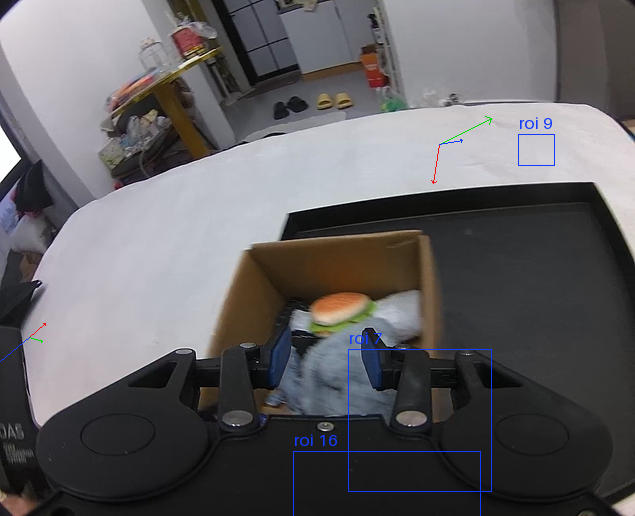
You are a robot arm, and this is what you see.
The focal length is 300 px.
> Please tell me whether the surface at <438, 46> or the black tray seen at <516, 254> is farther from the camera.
the surface at <438, 46>
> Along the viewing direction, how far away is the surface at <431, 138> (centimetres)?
around 44.9 cm
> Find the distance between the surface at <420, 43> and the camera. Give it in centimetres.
around 103.0 cm
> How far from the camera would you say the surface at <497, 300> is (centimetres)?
around 24.3 cm
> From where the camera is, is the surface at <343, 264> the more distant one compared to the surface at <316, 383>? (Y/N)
Y
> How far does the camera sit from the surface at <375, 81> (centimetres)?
around 171.6 cm
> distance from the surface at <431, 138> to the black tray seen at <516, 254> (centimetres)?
around 27.5 cm
